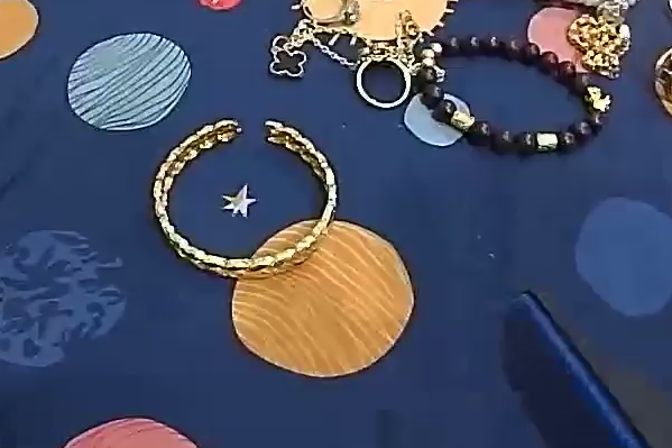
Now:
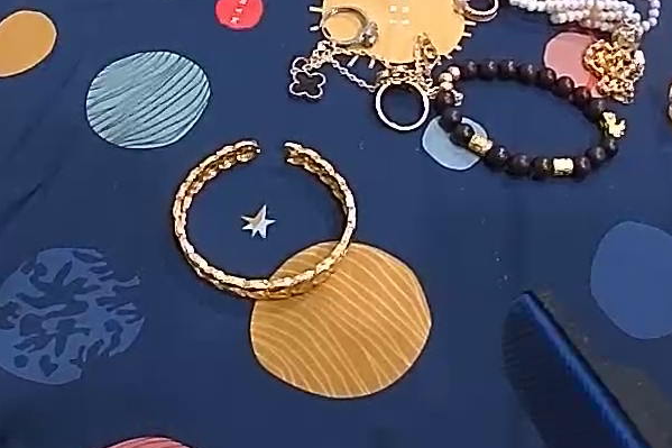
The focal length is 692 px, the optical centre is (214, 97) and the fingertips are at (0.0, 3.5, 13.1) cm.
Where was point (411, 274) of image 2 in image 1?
[393, 251]
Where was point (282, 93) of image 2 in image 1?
[263, 72]
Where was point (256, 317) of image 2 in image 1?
[237, 296]
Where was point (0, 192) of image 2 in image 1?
out of view
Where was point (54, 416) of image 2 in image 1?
[37, 398]
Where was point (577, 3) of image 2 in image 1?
out of view
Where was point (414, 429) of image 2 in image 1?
[398, 407]
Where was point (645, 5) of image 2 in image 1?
out of view
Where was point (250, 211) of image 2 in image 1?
[231, 191]
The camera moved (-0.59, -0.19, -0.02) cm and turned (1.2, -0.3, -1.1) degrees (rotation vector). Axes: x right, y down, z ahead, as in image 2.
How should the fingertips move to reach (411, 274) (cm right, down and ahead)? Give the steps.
In image 1: (393, 251)
Lens distortion: too large to triangulate
Estimated depth ≈ 20.7 cm
Right of the camera ≈ 6.2 cm
Down from the camera ≈ 5.6 cm
Offset = (right, down, depth) - fingertips = (6.2, 5.6, 20.7) - (0.0, 3.5, 13.1) = (6.2, 2.1, 7.6) cm
Would the fingertips close on that exact spot? no
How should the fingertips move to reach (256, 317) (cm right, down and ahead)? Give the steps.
In image 1: (237, 296)
Lens distortion: too large to triangulate
Estimated depth ≈ 20.4 cm
Right of the camera ≈ 1.3 cm
Down from the camera ≈ 6.7 cm
Offset = (right, down, depth) - fingertips = (1.3, 6.7, 20.4) - (0.0, 3.5, 13.1) = (1.3, 3.2, 7.3) cm
Would the fingertips close on that exact spot? no
